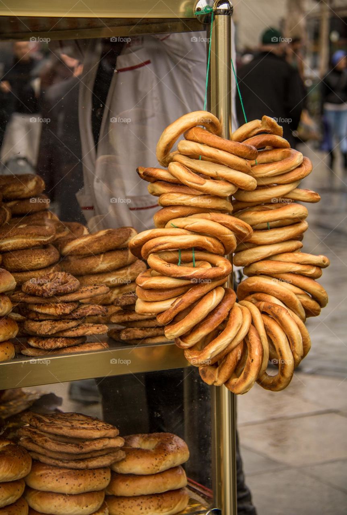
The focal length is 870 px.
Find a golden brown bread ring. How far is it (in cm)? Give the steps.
Position in the image: (64, 351)
Edge pixels: (18, 351), (107, 347)
Span in the image = √((107 - 18)² + (351 - 347)²) = 89 px
Actual span ≈ 14.3 cm
Depth = focal length × actual span / span in the image = 870 × 14.3 / 89 = 139.8 cm
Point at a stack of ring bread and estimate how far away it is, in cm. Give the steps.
Position in the image: (222, 235)
Edge pixels: (209, 113), (246, 389)
Span in the image = √((246 - 209)² + (389 - 113)²) = 278 px
Actual span ≈ 42.9 cm
Depth = focal length × actual span / span in the image = 870 × 42.9 / 278 = 134.3 cm
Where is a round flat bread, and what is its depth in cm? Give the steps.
Position in the image: (68, 441)
Edge pixels: (18, 433), (122, 446)
Span in the image = √((122 - 18)² + (446 - 433)²) = 105 px
Actual span ≈ 17.7 cm
Depth = focal length × actual span / span in the image = 870 × 17.7 / 105 = 146.7 cm
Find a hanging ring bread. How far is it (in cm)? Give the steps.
Position in the image: (217, 171)
Edge pixels: (173, 156), (255, 185)
Span in the image = √((255 - 173)² + (185 - 156)²) = 87 px
Actual span ≈ 13.3 cm
Depth = focal length × actual span / span in the image = 870 × 13.3 / 87 = 133.0 cm
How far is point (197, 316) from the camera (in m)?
1.294
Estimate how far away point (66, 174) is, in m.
1.518
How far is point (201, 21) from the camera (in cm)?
139.0
